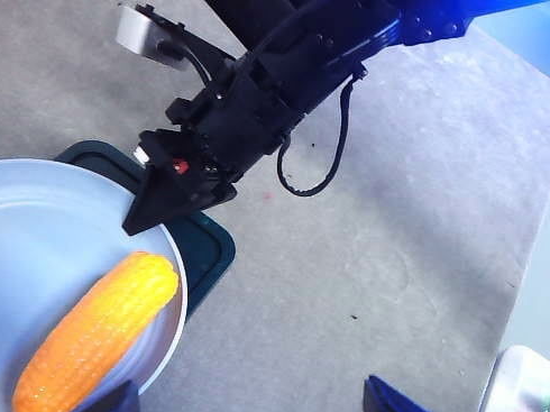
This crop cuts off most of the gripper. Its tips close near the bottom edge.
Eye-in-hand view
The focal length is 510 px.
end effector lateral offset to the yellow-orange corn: 10.1 cm to the left
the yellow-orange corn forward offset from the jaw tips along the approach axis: 18.4 cm
